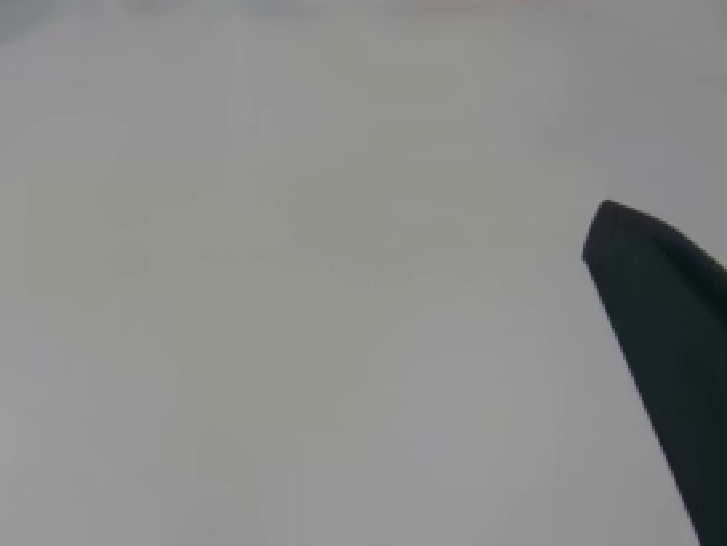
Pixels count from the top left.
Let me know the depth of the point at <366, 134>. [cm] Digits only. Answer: 38.7
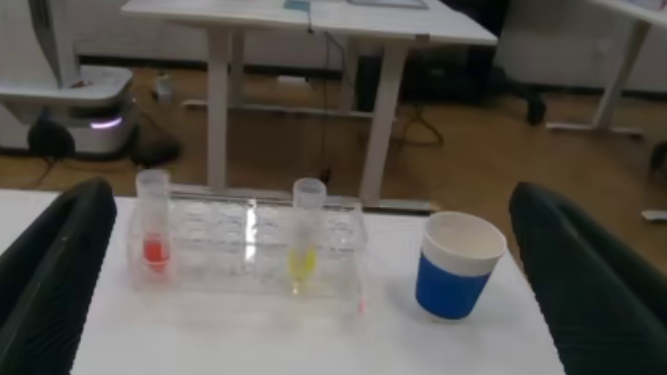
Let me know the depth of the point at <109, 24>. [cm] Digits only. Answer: 324.9
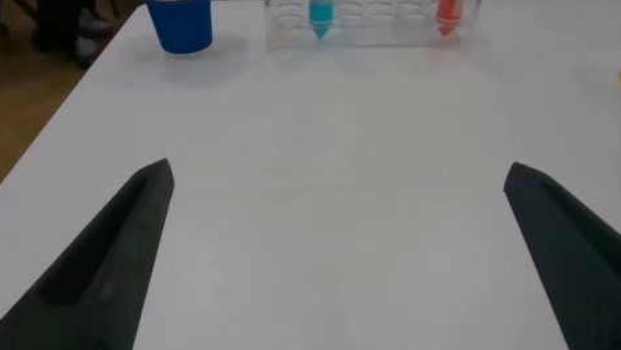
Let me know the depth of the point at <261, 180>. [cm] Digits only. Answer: 33.1
